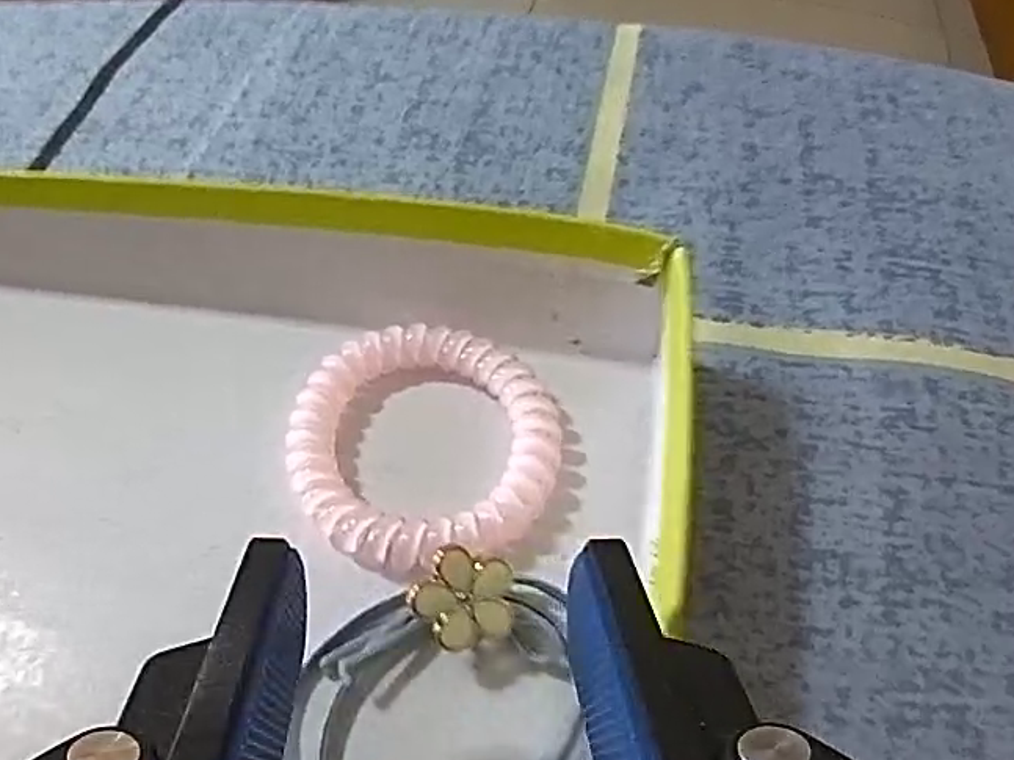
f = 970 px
Given the flower charm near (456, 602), is the blue cloth near (980, 580) left or right of it in the image?
=> right
Does the flower charm come in narrower than 0.031 meters? Answer yes or no.
=> Yes
